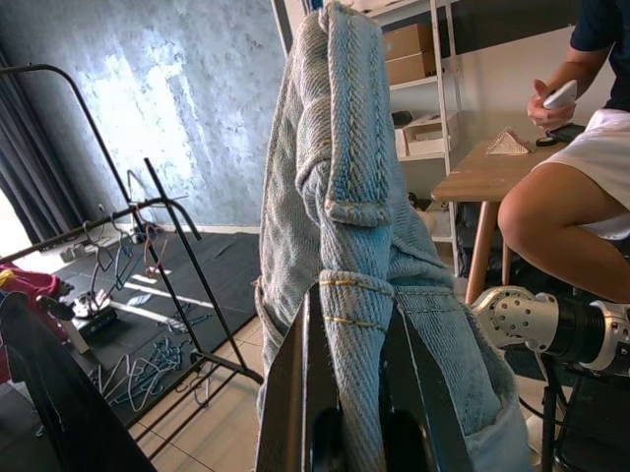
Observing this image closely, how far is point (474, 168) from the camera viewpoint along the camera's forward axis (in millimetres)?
1043

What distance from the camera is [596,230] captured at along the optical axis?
800 mm

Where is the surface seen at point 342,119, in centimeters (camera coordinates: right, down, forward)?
(0.5, -2.4, 8.4)

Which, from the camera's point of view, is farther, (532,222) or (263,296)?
(532,222)

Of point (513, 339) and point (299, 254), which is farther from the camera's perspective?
point (513, 339)

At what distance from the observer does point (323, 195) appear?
0.08 metres

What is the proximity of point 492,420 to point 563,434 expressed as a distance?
84.8 centimetres

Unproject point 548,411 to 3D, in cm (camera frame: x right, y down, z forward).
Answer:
(40.1, 30.8, 69.1)

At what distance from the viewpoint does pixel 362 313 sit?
7.1 cm

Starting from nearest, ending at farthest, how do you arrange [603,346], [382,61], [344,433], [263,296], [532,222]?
[344,433] < [382,61] < [263,296] < [603,346] < [532,222]

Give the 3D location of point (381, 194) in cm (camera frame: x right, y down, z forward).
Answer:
(1.2, -0.8, 7.7)

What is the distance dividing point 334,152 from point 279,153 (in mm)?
55

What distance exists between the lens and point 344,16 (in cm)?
9.7

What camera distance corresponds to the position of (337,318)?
71mm

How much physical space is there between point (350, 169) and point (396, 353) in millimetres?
36

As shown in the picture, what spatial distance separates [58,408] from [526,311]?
3.437ft

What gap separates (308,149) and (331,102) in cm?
1.2

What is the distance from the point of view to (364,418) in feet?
0.21

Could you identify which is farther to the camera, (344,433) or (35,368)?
(35,368)

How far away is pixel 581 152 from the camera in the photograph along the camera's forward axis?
2.625 feet

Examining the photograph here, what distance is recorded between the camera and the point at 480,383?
0.12 m

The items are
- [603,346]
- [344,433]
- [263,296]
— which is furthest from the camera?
[603,346]

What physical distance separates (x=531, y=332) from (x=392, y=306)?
0.41 meters
